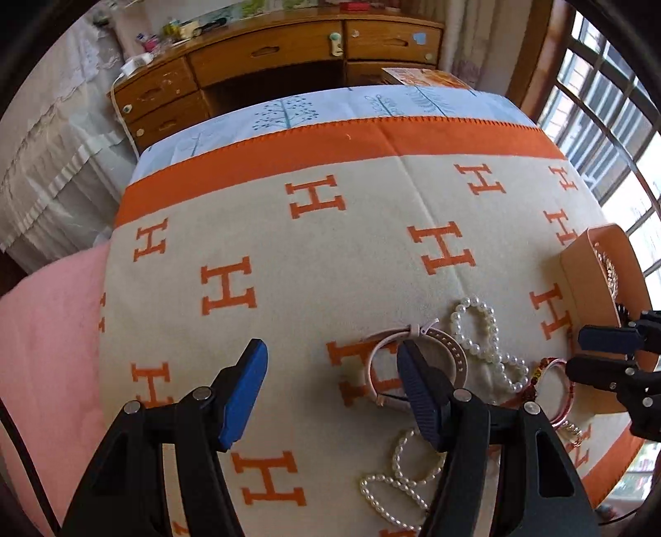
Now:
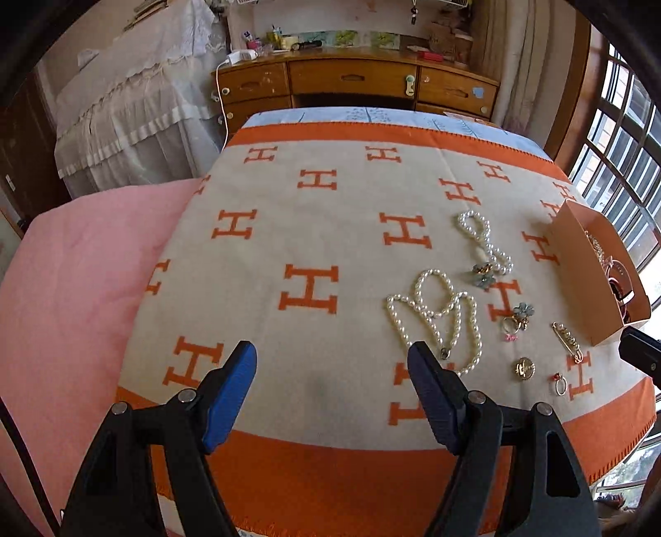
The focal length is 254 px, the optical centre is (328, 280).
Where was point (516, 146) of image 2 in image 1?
[492, 114]
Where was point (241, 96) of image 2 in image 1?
[146, 108]
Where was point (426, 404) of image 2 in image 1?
on the gripper
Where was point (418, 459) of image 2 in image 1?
out of view
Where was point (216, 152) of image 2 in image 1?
hidden
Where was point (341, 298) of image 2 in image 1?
[307, 487]
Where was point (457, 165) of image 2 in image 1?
[429, 184]
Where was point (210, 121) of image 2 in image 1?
[123, 143]
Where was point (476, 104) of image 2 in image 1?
[418, 52]
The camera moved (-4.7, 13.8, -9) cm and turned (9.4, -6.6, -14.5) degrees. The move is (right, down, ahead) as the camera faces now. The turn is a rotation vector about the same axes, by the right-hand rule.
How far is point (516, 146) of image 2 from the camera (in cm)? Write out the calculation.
In image 1: (492, 114)
Lens distortion: too large to triangulate
Depth ≈ 36.3 cm
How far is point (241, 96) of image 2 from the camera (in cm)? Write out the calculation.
In image 1: (146, 108)
Lens distortion: too large to triangulate
Depth ≈ 82.3 cm
